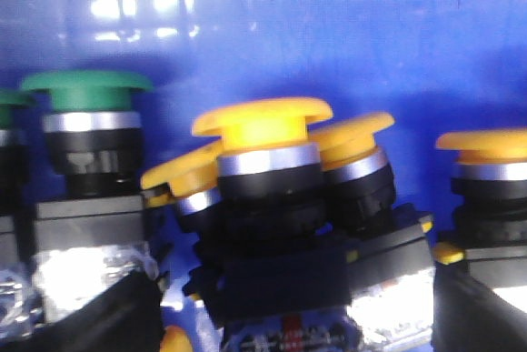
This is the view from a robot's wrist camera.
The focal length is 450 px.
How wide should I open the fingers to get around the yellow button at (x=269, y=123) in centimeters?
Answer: about 1.2cm
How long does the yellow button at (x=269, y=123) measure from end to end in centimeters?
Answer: about 3.8cm
